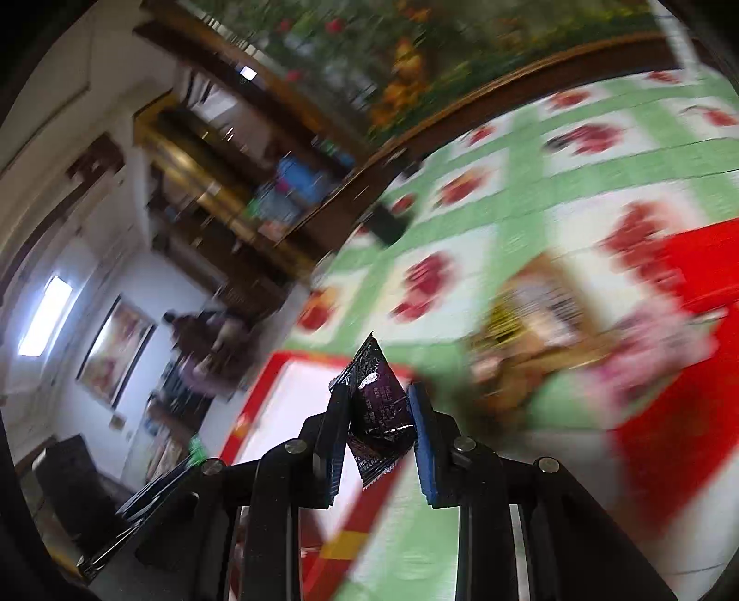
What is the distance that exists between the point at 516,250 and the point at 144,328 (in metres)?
5.378

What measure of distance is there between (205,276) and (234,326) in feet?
6.407

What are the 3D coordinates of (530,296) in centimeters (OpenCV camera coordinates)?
(7.8, -1.1, 12.9)

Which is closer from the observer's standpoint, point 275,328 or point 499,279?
point 499,279

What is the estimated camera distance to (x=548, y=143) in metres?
0.263

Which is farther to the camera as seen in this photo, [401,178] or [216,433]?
[216,433]

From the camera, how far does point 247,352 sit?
3.284m

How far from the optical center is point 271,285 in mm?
3730

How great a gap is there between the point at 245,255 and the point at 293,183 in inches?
96.59

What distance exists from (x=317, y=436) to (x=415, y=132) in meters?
1.335

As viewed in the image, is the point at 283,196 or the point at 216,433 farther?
the point at 216,433

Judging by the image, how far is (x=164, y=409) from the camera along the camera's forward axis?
10.827 ft

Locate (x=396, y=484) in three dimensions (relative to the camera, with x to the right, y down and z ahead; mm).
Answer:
(13, 110, 166)

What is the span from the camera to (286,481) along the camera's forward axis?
0.210ft

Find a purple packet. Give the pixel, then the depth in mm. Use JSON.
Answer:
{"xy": [377, 407], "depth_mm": 115}

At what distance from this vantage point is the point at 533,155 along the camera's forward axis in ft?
0.898

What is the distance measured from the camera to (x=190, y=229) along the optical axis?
3.100 metres

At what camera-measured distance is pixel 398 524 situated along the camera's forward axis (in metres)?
0.143
